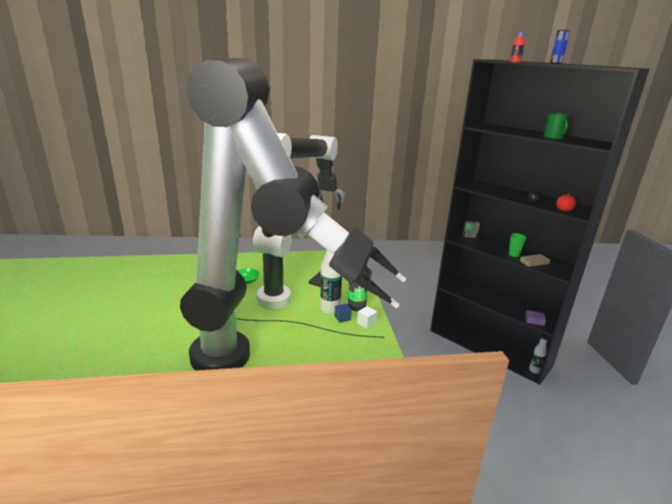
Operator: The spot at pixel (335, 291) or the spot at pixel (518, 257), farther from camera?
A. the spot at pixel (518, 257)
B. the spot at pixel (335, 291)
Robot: A. the spot at pixel (518, 257)
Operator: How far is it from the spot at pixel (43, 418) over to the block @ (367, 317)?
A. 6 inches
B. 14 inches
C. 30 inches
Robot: C. 30 inches
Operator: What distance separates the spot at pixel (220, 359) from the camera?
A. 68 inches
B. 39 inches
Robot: B. 39 inches
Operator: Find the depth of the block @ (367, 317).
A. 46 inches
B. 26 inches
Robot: A. 46 inches
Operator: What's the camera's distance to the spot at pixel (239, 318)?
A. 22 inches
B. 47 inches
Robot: B. 47 inches
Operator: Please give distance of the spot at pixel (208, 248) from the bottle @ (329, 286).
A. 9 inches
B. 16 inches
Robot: B. 16 inches
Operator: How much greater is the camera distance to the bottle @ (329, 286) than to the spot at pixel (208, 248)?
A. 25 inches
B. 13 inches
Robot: B. 13 inches
